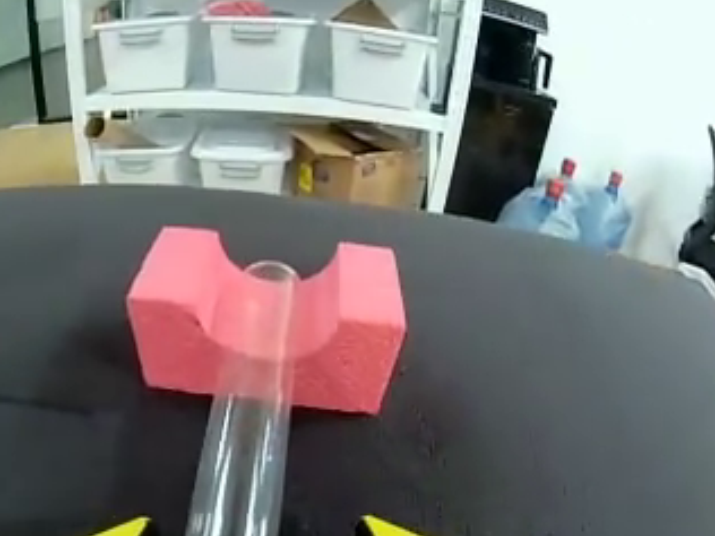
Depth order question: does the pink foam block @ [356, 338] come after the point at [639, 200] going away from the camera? No.
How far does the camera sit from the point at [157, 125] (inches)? 60.4 in.
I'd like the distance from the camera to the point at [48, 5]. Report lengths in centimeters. 242.8 cm.
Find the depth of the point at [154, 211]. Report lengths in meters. 0.251 m.
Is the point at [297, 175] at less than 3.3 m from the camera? Yes.
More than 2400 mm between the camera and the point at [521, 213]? No.
